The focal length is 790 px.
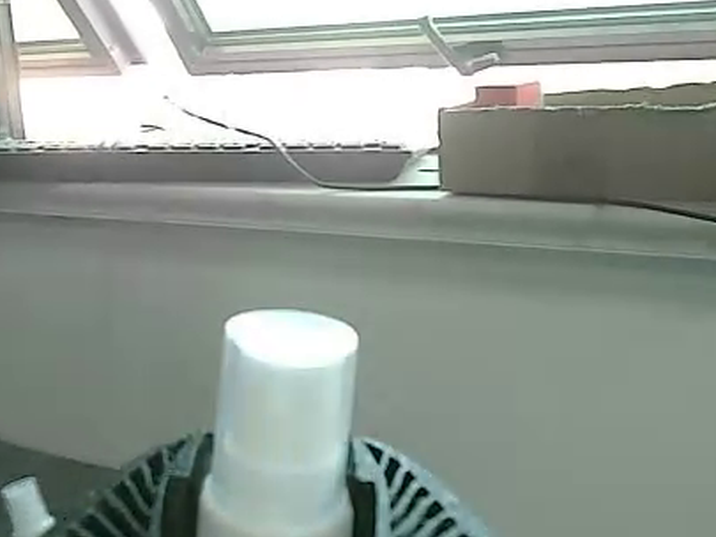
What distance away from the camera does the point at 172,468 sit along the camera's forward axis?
11.6cm

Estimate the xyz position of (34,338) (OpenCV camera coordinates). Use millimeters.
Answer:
(-295, 63, 710)

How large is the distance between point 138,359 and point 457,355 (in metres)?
0.283

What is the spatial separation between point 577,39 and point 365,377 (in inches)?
14.36

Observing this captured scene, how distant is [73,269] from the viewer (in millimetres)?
664

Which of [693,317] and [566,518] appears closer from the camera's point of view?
[693,317]

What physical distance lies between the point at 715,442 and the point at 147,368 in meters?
0.427

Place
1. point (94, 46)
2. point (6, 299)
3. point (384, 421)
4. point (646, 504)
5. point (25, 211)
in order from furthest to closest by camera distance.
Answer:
point (94, 46) → point (6, 299) → point (25, 211) → point (384, 421) → point (646, 504)

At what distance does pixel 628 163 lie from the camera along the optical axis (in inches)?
16.41

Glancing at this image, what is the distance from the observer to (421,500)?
0.110 m

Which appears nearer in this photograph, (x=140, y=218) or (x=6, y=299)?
(x=140, y=218)

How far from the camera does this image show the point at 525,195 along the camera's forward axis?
44.8 cm

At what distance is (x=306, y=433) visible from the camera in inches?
4.33

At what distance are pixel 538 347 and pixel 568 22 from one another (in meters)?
0.349

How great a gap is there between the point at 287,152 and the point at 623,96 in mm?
207

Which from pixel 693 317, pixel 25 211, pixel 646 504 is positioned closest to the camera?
pixel 693 317

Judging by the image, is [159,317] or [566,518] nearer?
[566,518]

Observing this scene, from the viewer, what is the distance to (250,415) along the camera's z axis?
110 mm

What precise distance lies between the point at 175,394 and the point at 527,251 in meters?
0.325

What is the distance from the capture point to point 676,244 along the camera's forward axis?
42.4 cm

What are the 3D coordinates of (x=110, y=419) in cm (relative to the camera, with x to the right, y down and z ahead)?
(-22.1, 13.5, 69.8)

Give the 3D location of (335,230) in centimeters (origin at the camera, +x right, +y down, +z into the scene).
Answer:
(-1.5, -2.4, 50.2)

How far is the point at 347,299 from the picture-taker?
1.828 ft
